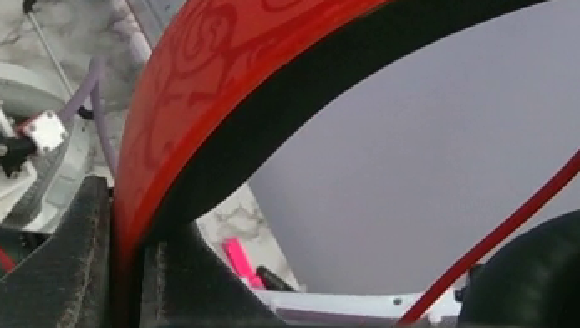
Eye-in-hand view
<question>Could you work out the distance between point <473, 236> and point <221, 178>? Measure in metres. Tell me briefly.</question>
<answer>Point <473, 236> and point <221, 178> sit about 0.826 metres from each other.</answer>
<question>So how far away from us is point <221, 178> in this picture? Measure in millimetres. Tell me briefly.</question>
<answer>The estimated depth of point <221, 178> from the camera is 108 millimetres.</answer>
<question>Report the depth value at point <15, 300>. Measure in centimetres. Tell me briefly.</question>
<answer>The camera is separated from point <15, 300> by 7.9 centimetres.</answer>
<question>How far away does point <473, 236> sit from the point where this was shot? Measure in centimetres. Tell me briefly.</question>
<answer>The distance between the lens and point <473, 236> is 90.0 centimetres.</answer>
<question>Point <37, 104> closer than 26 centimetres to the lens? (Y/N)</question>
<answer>N</answer>
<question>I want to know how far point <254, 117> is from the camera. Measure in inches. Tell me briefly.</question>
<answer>The distance between the lens and point <254, 117> is 4.0 inches.</answer>
